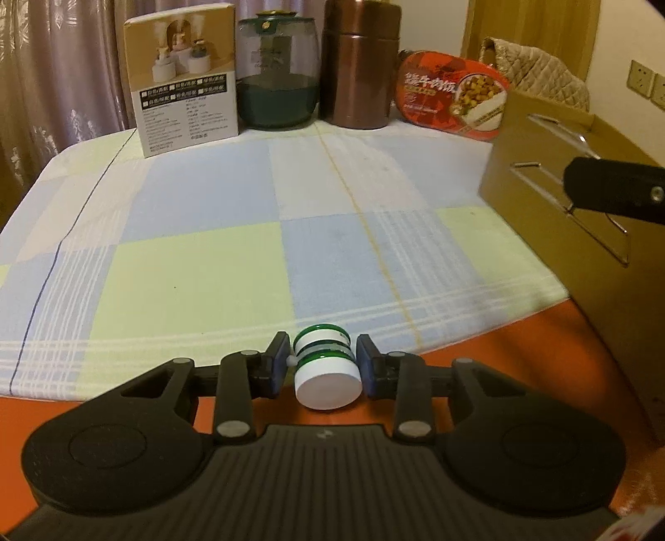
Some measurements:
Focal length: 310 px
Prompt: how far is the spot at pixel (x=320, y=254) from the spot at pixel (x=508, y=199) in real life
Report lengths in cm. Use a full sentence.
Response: Measured point to point, the spot at pixel (x=508, y=199) and the spot at pixel (x=320, y=254) are 19.9 centimetres apart.

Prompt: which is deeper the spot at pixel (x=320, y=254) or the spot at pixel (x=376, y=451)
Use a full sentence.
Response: From the camera's viewpoint, the farther of the spot at pixel (x=320, y=254) and the spot at pixel (x=376, y=451) is the spot at pixel (x=320, y=254).

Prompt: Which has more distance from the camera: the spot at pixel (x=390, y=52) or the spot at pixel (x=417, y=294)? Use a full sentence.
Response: Between the spot at pixel (x=417, y=294) and the spot at pixel (x=390, y=52), the more distant from the lens is the spot at pixel (x=390, y=52).

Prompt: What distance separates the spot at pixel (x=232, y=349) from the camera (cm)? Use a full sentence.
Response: Relative to the camera, the spot at pixel (x=232, y=349) sits at a depth of 17.2 centimetres.

